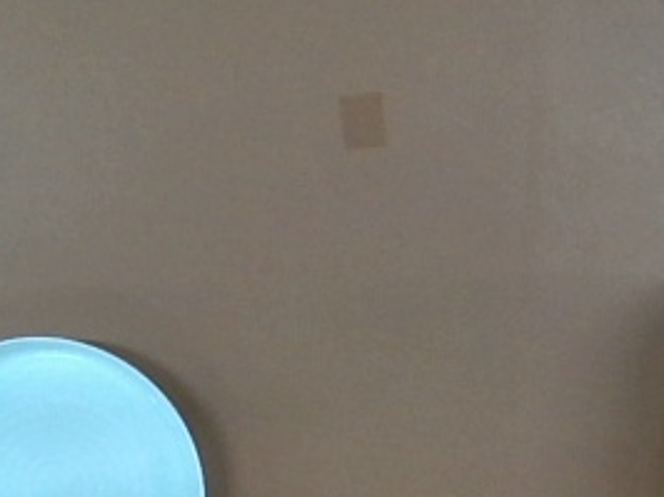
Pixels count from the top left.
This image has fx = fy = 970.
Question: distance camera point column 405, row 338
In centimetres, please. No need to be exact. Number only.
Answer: 55

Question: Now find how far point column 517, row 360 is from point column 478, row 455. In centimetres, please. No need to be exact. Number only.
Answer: 6

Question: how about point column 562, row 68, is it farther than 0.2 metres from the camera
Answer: Yes

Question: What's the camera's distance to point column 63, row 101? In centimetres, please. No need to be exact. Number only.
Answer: 57

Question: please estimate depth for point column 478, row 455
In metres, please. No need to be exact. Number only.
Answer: 0.55

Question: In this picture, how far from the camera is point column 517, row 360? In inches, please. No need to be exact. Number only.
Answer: 21

